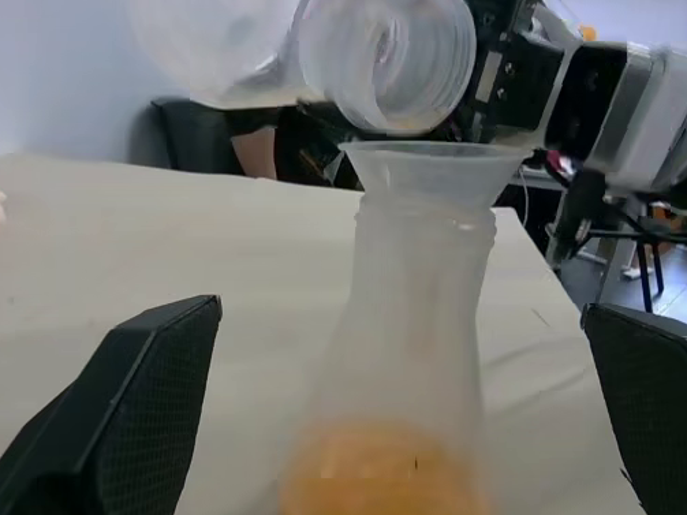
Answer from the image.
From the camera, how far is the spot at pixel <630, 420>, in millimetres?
80
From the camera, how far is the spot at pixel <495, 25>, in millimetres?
194
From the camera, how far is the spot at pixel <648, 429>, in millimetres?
75
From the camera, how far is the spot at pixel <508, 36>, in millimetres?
193
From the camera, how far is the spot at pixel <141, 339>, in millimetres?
73
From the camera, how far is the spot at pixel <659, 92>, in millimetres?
182
